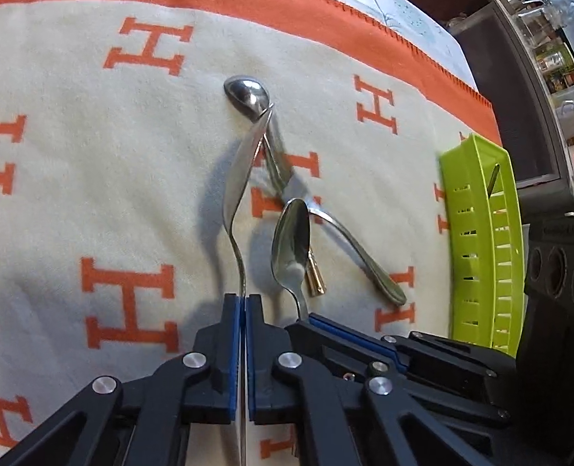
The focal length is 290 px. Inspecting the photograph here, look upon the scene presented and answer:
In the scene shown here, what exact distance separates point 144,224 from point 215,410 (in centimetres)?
9.4

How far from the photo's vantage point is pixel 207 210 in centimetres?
14.3

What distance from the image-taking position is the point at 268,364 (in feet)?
0.265

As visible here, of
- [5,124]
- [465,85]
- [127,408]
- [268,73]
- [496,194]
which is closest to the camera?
[127,408]

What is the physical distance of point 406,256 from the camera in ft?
0.692

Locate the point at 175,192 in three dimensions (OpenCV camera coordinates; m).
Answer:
(-0.054, -0.020, 0.136)

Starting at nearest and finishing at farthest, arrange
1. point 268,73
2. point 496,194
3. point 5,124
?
1. point 5,124
2. point 268,73
3. point 496,194

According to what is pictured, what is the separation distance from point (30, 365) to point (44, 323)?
0.085 ft

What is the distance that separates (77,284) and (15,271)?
35 millimetres

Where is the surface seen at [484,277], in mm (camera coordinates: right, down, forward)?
(175, 40, 214)

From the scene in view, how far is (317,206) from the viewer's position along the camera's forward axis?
174 millimetres

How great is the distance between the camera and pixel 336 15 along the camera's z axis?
21.3 centimetres

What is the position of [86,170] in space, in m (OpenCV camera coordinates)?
(-0.095, -0.030, 0.115)

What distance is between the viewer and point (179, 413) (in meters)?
0.059

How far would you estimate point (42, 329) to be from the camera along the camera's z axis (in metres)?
0.097

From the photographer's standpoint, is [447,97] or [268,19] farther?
[447,97]

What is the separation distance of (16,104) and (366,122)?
23.2cm

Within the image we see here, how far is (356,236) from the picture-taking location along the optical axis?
188 mm

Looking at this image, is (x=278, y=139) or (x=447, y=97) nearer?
(x=278, y=139)

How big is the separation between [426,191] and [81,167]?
0.820 ft

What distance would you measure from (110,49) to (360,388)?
19.9 centimetres

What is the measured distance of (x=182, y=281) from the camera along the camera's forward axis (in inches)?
5.27

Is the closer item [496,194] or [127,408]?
[127,408]
